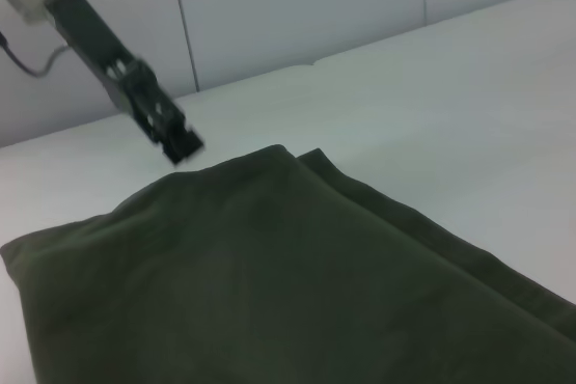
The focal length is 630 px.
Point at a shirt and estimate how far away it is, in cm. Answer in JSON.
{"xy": [248, 280], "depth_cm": 38.8}
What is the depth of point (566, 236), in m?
0.39
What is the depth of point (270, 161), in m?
0.54
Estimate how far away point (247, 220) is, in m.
0.45
